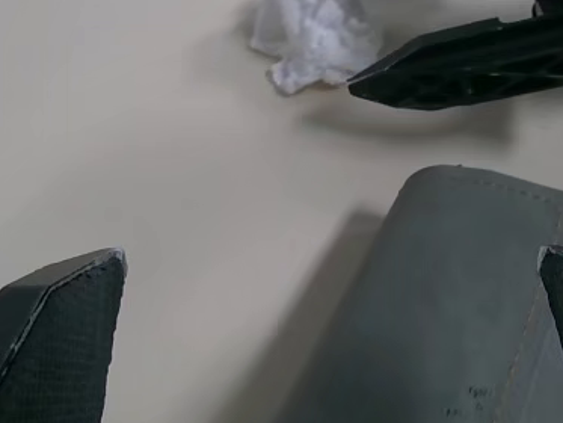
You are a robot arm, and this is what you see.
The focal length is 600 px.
[request] Which is the more distant of the case @ [458, 382] and the point at [267, 292]?
[reply] The point at [267, 292]
[request] The point at [97, 352] is less than 20 cm from camera, true? Write 1 for yes and 0 for no.
[reply] 1
[request] Could you work out the distance between the point at [344, 83] and the point at [213, 40]?
[reply] About 6.1 cm
[request] i need the depth for the point at [548, 120]
[reply] About 22.1 cm
[request] Need depth of the point at [286, 71] from the camera.
[reply] About 23.6 cm
[request] Work out how far the point at [184, 88] is from the camera's viewpoint.
[reply] About 23.5 cm
[request] If I'm looking through this camera, how far away is the point at [344, 83]?
[reply] About 23.5 cm
[request] Depth of the point at [213, 40] from the viewer?
[reply] About 25.3 cm
